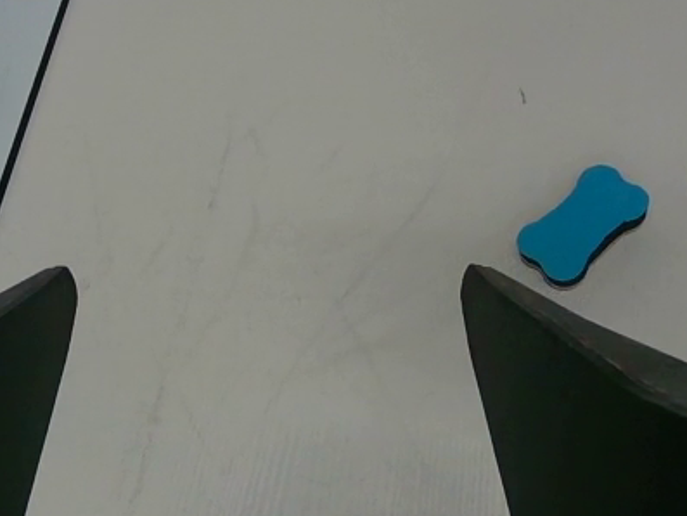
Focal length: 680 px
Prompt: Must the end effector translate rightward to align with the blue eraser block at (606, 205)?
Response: yes

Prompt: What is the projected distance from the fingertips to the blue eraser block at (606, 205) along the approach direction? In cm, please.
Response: 16.0 cm

